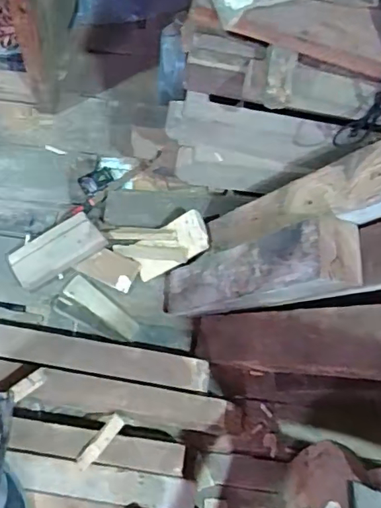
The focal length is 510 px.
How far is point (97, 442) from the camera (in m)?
1.097
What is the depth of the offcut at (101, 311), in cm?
133.2
